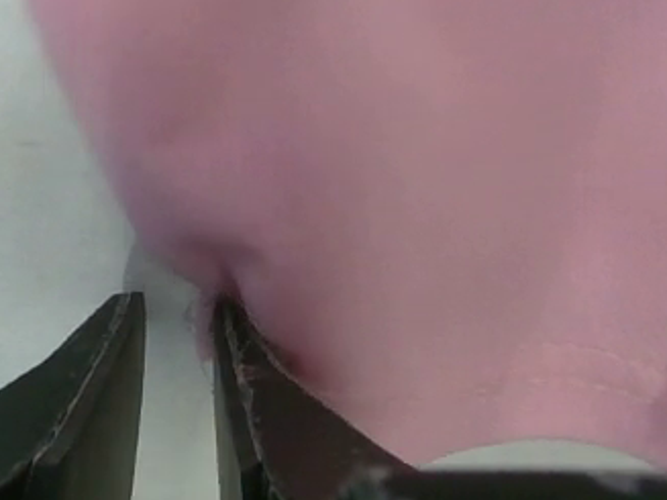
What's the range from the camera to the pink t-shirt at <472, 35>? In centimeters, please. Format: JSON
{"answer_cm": 12.0}
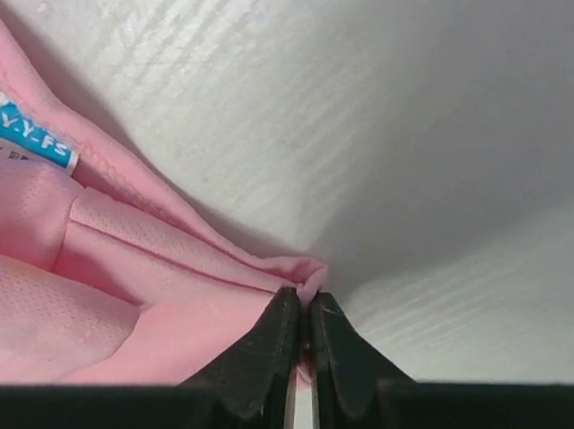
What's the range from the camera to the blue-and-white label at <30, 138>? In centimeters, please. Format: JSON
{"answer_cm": 13.1}
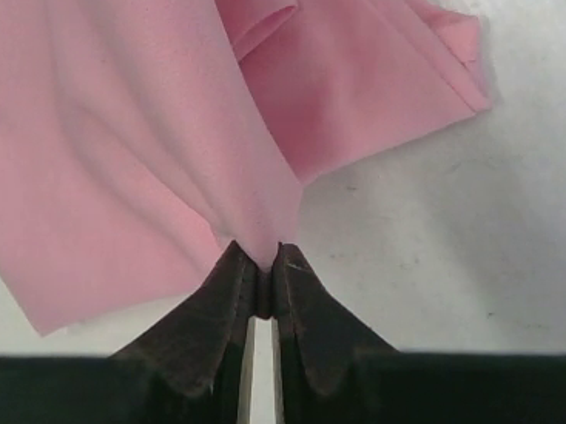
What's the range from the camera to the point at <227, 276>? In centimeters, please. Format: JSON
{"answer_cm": 11.7}
